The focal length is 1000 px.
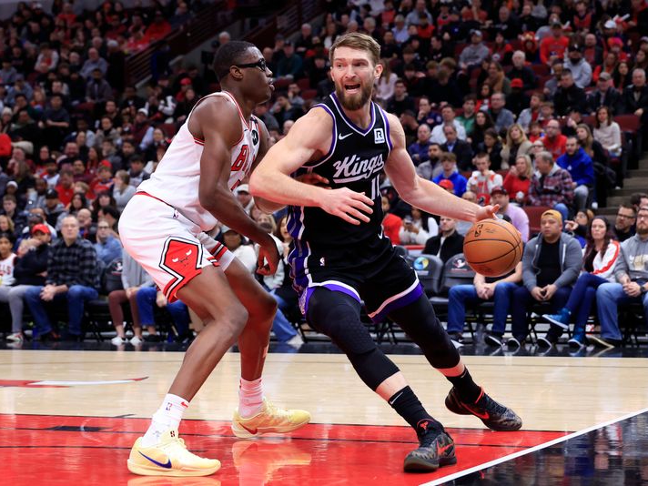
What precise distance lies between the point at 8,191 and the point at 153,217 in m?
11.9

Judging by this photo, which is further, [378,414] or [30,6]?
[30,6]

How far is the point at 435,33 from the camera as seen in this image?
16.6 m

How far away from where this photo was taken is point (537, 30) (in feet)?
51.4

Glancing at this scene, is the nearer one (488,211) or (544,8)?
(488,211)

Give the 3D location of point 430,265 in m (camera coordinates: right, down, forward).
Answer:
(1.11, 0.23, 10.34)

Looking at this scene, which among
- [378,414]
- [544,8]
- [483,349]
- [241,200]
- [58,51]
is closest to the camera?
[378,414]

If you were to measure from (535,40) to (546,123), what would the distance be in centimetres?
277

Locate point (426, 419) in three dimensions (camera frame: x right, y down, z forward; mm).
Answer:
(379, 652, 3692)

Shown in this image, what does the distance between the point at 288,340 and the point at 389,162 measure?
646cm

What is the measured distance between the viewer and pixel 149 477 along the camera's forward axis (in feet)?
11.7

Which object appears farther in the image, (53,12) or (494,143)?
(53,12)

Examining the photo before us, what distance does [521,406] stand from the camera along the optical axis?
5.25m

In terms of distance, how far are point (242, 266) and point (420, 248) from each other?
7.02m

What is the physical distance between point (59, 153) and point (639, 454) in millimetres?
15550

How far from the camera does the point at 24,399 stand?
230 inches

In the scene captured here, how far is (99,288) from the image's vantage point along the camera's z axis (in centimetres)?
1173

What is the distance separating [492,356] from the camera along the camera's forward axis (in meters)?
8.42

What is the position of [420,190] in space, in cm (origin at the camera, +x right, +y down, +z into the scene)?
(43, -23, 439)

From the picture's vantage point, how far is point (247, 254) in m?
10.5

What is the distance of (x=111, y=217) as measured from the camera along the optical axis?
12278 mm

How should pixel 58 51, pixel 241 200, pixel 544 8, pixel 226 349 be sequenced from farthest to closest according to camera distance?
pixel 58 51 → pixel 544 8 → pixel 241 200 → pixel 226 349

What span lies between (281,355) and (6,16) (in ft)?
61.6
